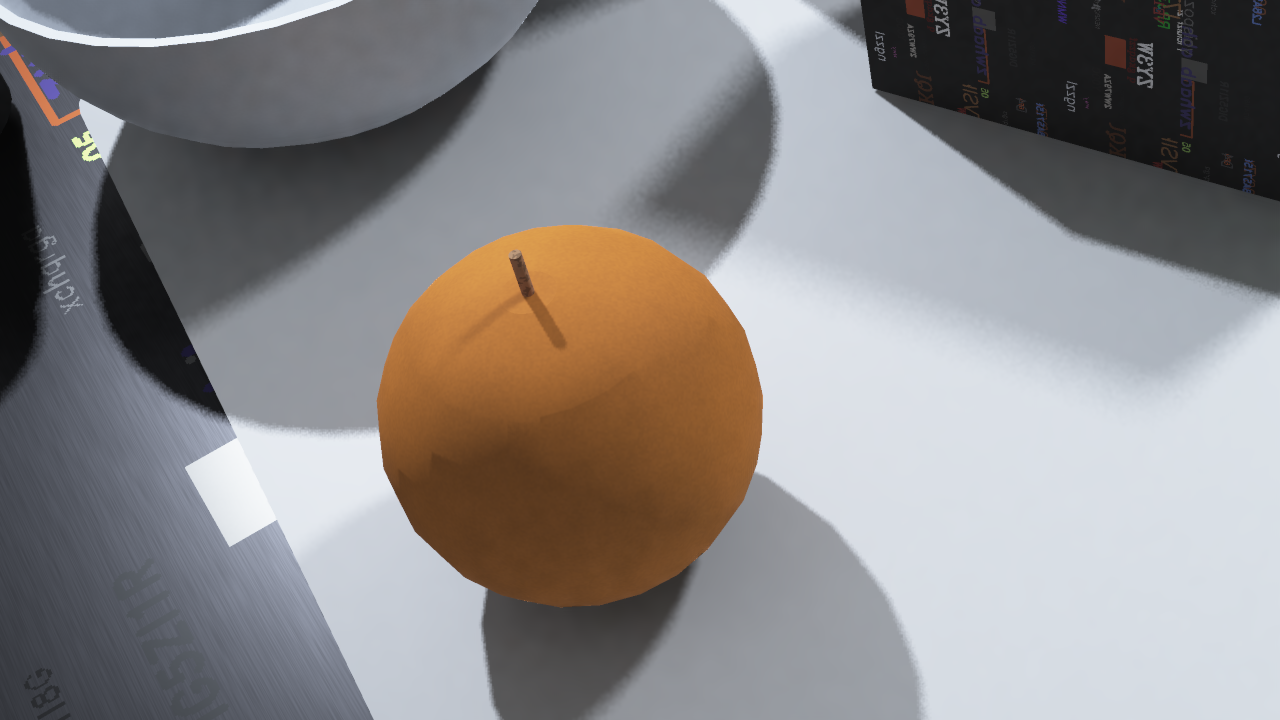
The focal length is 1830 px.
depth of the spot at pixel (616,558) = 0.34 metres
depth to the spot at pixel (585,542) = 0.34 metres
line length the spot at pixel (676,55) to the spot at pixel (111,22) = 0.16 metres
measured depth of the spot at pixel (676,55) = 0.50 metres
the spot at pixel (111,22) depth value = 0.53 metres
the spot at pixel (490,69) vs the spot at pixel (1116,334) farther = the spot at pixel (490,69)
